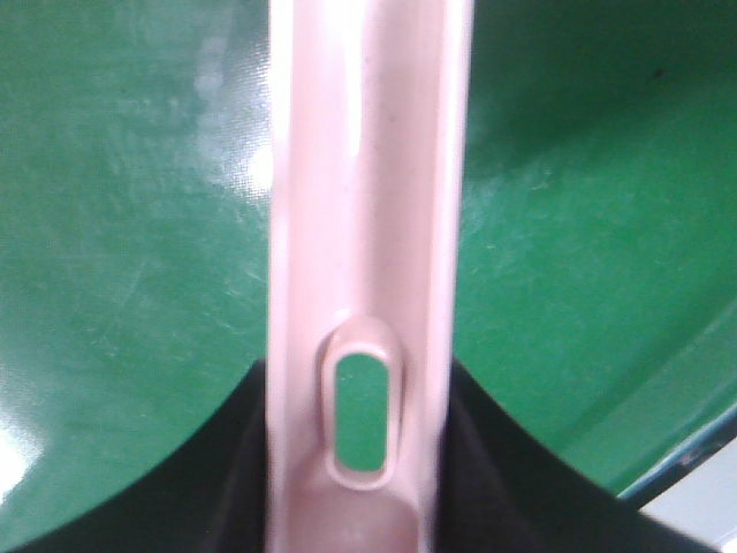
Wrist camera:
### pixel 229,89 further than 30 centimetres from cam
No

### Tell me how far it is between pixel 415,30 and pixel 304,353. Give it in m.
0.062 metres

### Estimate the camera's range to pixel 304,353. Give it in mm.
106 millimetres

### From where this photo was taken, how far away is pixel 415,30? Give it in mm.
103 millimetres

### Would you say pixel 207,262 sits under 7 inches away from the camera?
No

